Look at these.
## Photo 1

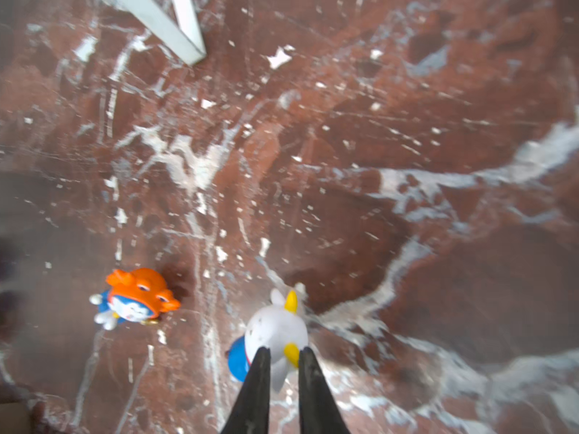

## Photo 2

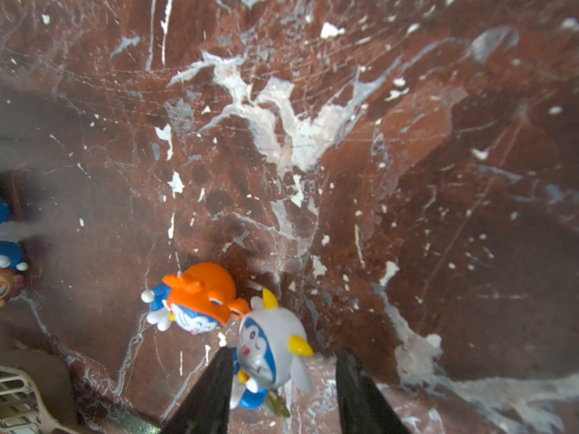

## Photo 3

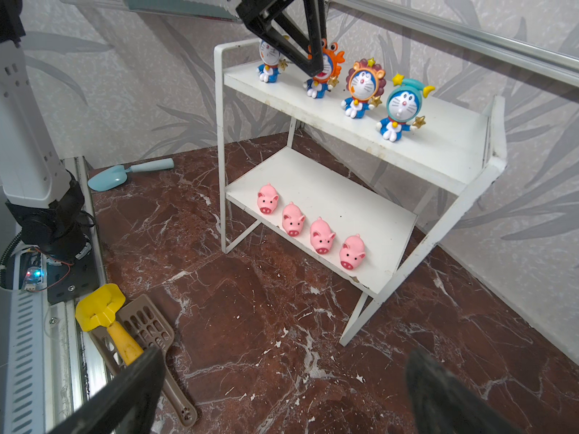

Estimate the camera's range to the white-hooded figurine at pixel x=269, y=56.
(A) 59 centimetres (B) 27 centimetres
(B) 27 centimetres
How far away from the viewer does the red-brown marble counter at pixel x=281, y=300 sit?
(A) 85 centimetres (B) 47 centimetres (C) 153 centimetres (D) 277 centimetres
(B) 47 centimetres
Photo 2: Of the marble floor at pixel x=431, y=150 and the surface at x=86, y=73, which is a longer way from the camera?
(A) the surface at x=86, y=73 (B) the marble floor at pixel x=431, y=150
(A) the surface at x=86, y=73
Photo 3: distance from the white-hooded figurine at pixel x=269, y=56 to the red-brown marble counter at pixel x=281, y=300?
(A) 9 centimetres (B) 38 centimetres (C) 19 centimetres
(B) 38 centimetres
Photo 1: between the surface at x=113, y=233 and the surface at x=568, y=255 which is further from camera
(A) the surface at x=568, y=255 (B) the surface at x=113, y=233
(B) the surface at x=113, y=233
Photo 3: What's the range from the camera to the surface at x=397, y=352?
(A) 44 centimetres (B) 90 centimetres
(A) 44 centimetres
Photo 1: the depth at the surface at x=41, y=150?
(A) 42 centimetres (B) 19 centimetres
(B) 19 centimetres
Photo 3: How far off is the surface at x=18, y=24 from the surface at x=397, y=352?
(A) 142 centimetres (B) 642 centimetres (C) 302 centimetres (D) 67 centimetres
(D) 67 centimetres
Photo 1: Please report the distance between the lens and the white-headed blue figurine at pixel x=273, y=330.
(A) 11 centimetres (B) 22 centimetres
(A) 11 centimetres
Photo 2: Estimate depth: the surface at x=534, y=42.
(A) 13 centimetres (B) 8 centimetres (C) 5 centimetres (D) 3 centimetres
(B) 8 centimetres
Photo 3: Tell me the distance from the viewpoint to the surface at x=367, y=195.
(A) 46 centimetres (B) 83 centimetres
(A) 46 centimetres
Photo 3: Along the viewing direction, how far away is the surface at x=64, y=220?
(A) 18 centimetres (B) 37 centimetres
(B) 37 centimetres
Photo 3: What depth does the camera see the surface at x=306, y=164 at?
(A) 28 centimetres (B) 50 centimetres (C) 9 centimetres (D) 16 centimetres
(B) 50 centimetres
